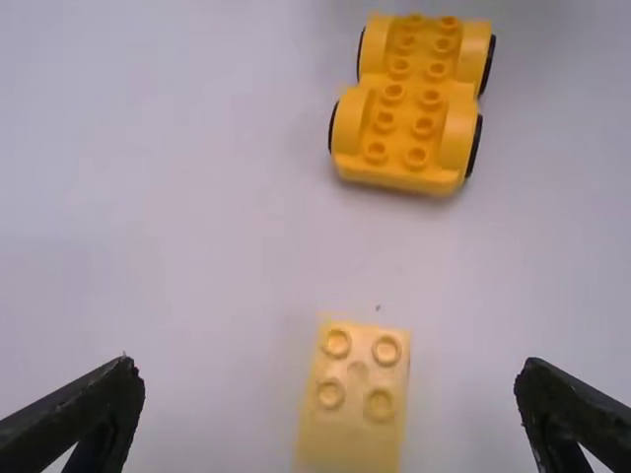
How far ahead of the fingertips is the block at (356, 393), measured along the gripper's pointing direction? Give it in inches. 0.7 inches forward.
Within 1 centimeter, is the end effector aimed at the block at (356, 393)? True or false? False
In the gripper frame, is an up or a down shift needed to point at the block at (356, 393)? Down.
